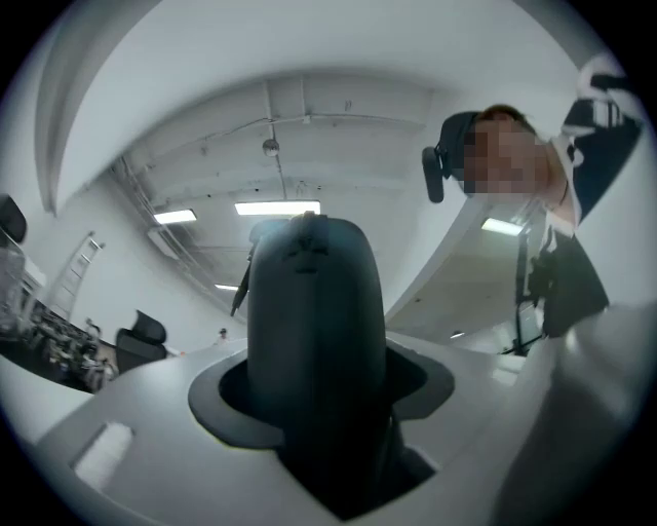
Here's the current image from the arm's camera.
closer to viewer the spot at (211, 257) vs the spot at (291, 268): the spot at (291, 268)
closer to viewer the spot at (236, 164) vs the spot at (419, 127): the spot at (419, 127)
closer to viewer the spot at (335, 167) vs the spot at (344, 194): the spot at (335, 167)
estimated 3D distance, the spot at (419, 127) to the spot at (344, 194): 139 cm
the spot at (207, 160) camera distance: 187 cm
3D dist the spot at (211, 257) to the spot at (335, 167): 419 cm
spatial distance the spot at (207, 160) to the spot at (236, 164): 54 cm
